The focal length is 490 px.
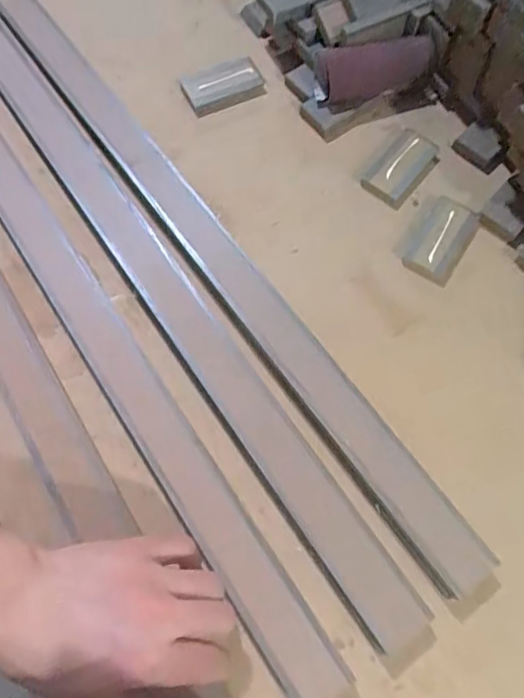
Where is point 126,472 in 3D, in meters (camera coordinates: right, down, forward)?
(-0.104, 0.095, 0.373)

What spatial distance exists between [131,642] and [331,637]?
0.488 ft

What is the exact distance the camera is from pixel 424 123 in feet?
1.632

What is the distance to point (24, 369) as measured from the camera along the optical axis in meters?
0.379

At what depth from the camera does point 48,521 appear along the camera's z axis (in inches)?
14.15

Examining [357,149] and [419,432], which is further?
[357,149]

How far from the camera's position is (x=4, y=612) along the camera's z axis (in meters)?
0.248

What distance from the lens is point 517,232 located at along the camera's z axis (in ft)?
1.482

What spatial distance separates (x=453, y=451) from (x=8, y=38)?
1.971ft

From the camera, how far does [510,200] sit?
1.505 ft

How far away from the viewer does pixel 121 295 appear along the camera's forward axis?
0.424 meters

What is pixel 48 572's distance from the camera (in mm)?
272

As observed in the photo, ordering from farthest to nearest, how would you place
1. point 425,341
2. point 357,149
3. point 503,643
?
1. point 357,149
2. point 425,341
3. point 503,643

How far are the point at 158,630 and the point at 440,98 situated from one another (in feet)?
1.747

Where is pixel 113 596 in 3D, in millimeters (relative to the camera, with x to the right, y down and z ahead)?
(-82, 138, 271)

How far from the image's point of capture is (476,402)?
404mm

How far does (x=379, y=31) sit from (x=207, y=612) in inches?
21.23

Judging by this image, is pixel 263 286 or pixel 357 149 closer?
pixel 263 286

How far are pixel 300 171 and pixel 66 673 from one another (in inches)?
16.91

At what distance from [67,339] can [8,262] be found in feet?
0.304

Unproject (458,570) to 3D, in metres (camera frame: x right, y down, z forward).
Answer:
(0.137, 0.154, 0.339)

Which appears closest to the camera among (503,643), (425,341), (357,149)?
(503,643)
